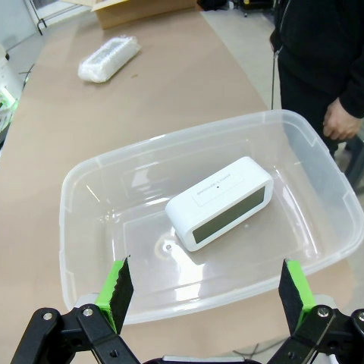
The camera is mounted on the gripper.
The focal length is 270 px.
> Can you estimate how far the spot at pixel (260, 264) is from the loose wrapped clock at pixel (107, 58)?
[A] 341mm
[B] 557mm
B
> How much distance separates the camera from the bare clock at pixel (221, 203)?
[A] 316mm
[B] 577mm
[C] 1051mm
[D] 174mm
A
> Between the spot at pixel (183, 256) and the spot at pixel (336, 42), how much farther out is the latter?
[A] 61mm
[B] 43mm
[C] 88mm
C
> Report the depth value at the loose wrapped clock at pixel (107, 58).
[A] 314mm
[B] 601mm
B
> Is the spot at pixel (3, 28) more in the foreground than the spot at pixel (106, 193)?
[A] Yes
[B] No
B
